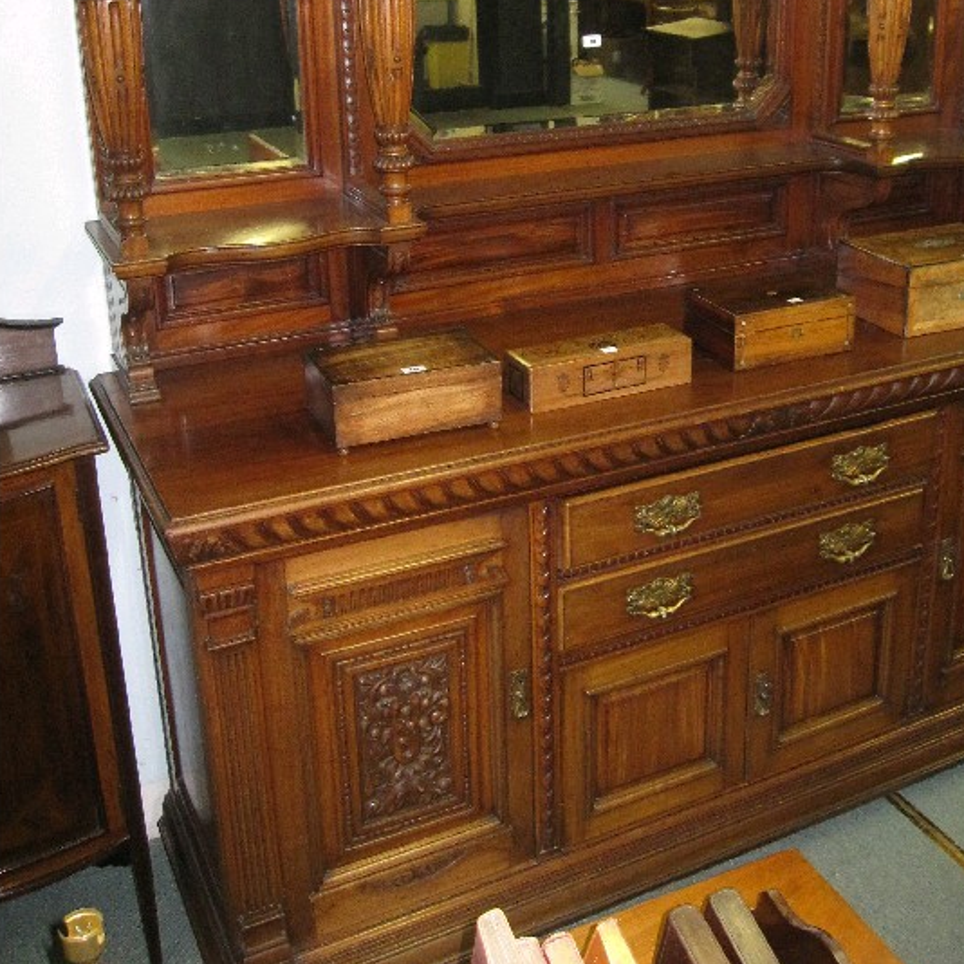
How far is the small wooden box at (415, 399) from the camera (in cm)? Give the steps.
Endpoints: (309, 404), (503, 371)
Physical size ≈ 33.0 cm
Size in pixels = √((503 − 309)² + (404 − 371)²) = 197 px
Focal length ≈ 1300 px
Depth = focal length × physical size / size in pixels = 1300 × 33.0 / 197 = 217.8 cm
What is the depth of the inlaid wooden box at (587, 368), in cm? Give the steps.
Endpoints: (507, 385), (693, 349)
Physical size ≈ 34.2 cm
Size in pixels = √((693 − 507)² + (385 − 349)²) = 189 px
Depth = focal length × physical size / size in pixels = 1300 × 34.2 / 189 = 235.2 cm
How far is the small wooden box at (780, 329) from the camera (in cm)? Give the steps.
Endpoints: (686, 330), (855, 328)
Physical size ≈ 32.8 cm
Size in pixels = √((855 − 686)² + (330 − 328)²) = 169 px
Depth = focal length × physical size / size in pixels = 1300 × 32.8 / 169 = 252.3 cm
